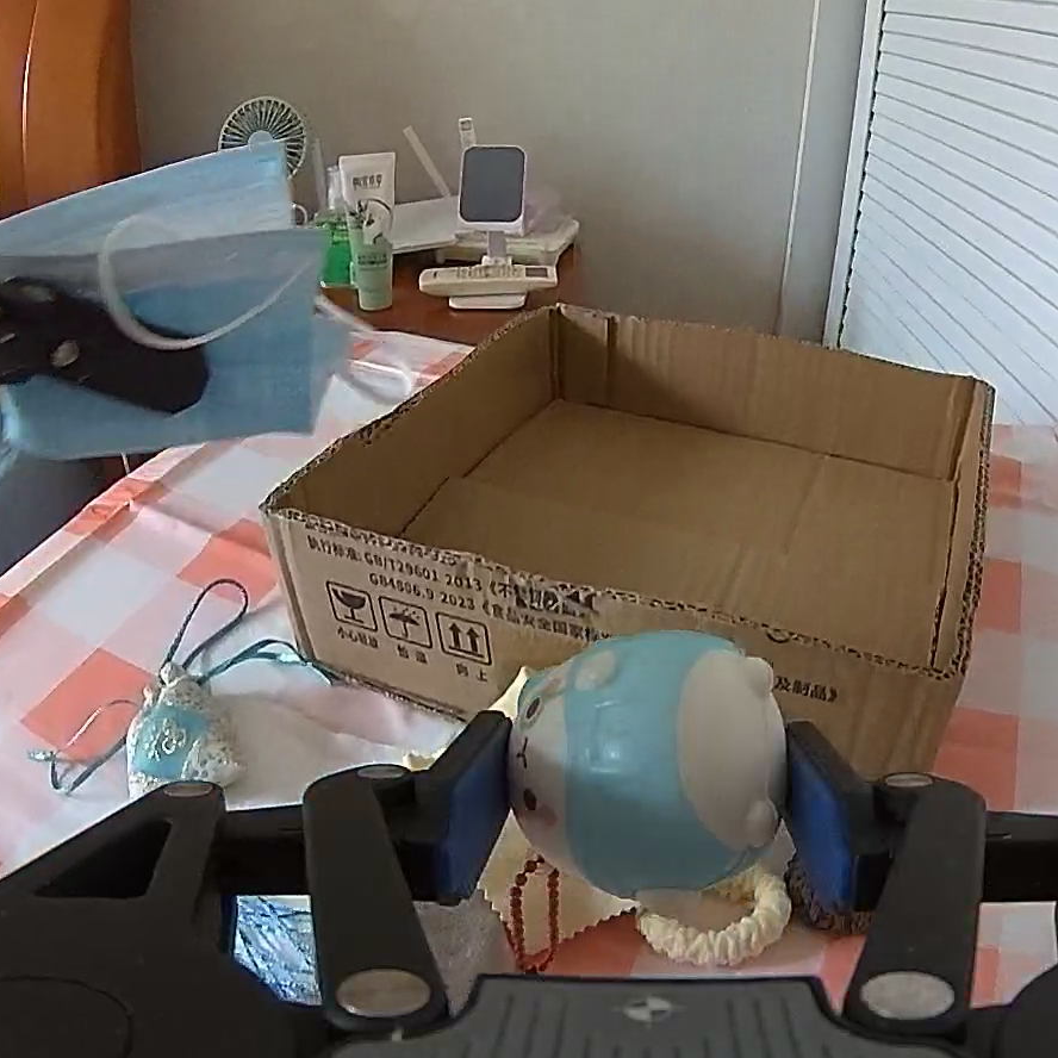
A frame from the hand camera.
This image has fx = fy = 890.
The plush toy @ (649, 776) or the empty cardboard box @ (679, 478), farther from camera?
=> empty cardboard box
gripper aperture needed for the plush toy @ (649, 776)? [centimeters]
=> 4.0
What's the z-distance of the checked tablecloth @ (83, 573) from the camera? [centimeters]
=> 39.0
